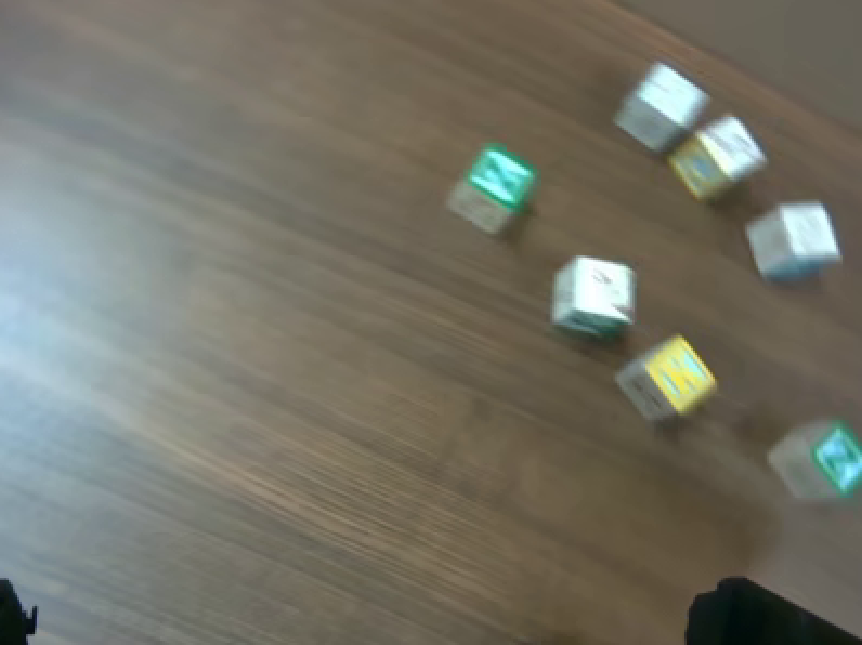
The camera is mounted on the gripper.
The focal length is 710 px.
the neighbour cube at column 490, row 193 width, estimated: 3.4 centimeters
